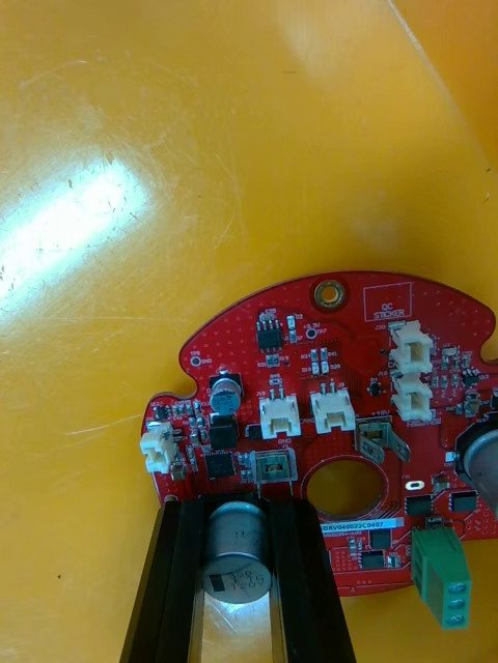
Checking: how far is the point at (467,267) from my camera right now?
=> 0.096 m
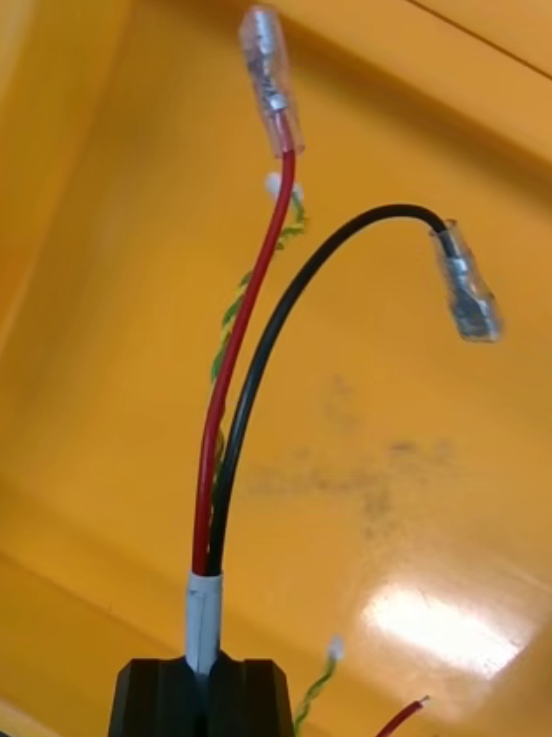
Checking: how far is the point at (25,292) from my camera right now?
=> 0.268 m
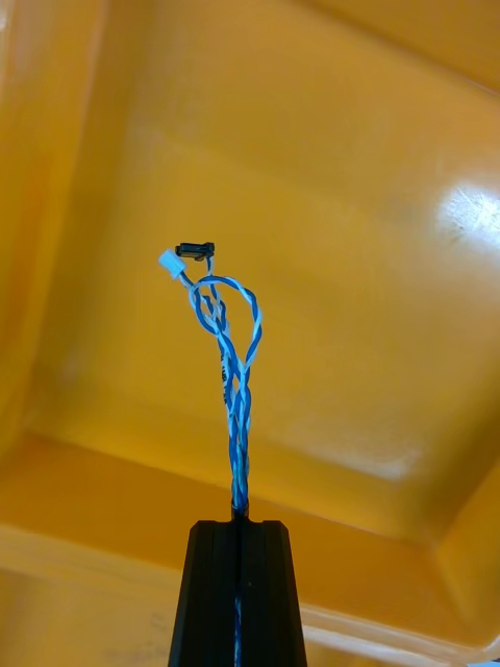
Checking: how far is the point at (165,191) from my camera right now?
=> 0.206 m
